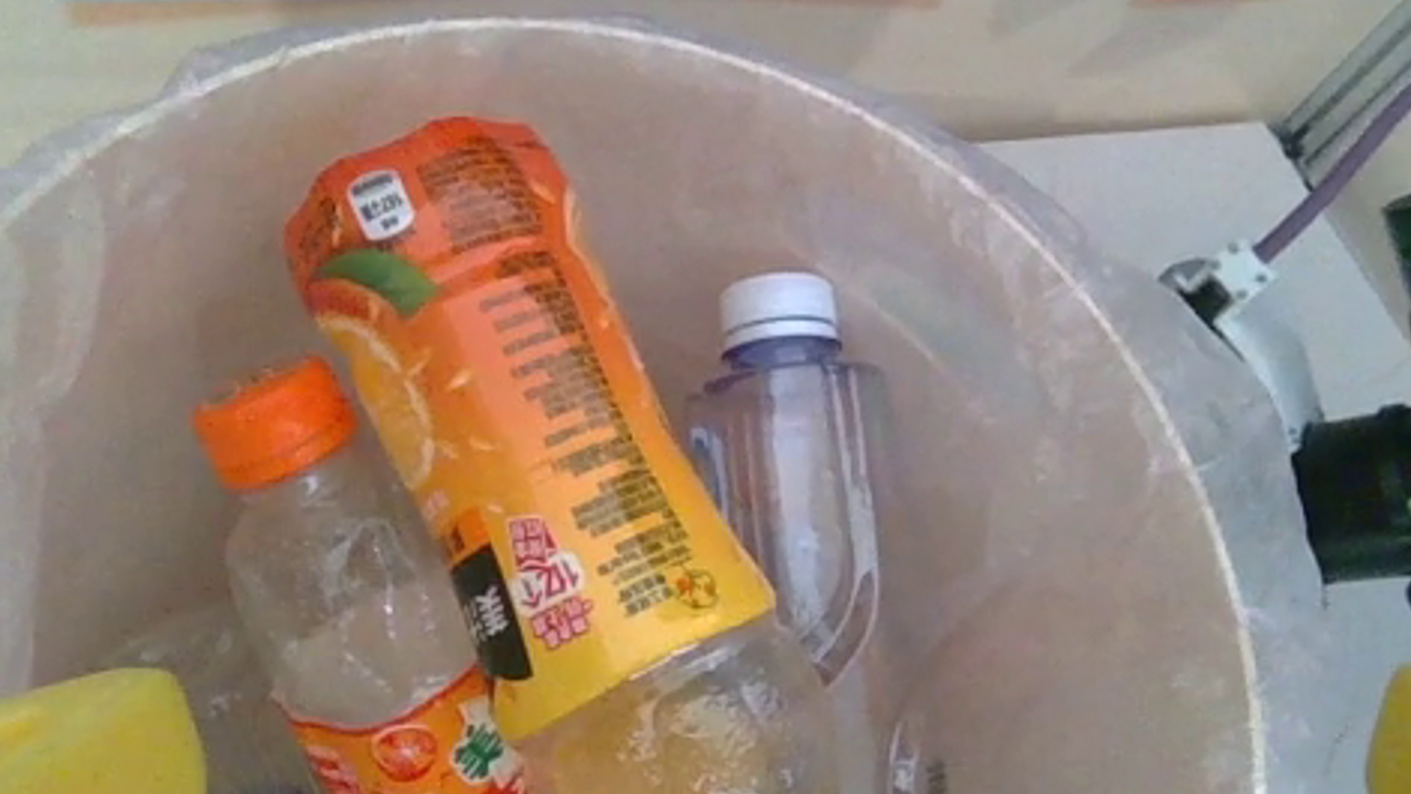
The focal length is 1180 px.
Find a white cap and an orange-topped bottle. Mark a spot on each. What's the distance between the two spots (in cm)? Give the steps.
White cap: at (786, 304), depth ≈ 31.7 cm
Orange-topped bottle: at (660, 708), depth ≈ 22.5 cm
Difference across the image ≈ 8.1 cm
Depth difference = 31.7 - 22.5 = 9.2 cm
Total distance = √(difference across the image² + depth difference²) = √(8.1² + 9.2²) = 12.3 cm
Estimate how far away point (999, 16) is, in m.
0.66
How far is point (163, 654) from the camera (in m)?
0.29
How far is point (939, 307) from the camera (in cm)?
30.7
